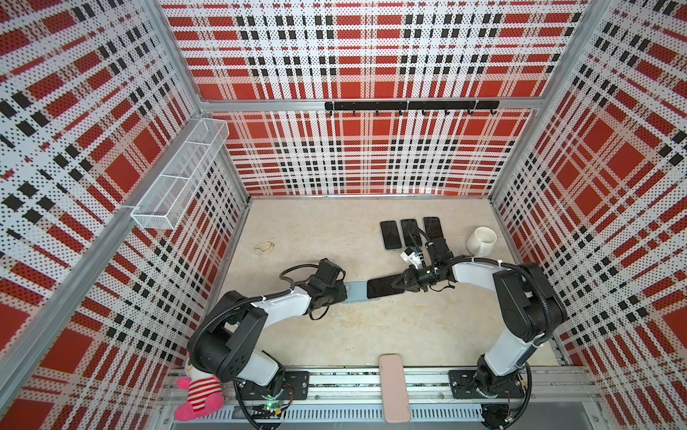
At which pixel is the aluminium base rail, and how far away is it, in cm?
(337, 396), 74.4 cm
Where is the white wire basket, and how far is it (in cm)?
(165, 199), 70.8 cm
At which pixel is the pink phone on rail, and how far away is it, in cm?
(395, 398), 71.1 cm
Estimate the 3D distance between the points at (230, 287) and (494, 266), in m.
0.858
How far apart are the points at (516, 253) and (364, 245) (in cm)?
63.6
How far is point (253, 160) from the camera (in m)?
1.114
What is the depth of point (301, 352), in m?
0.818
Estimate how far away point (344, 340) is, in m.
0.834
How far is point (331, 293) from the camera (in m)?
0.783
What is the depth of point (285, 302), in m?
0.563
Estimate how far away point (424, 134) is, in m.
1.040
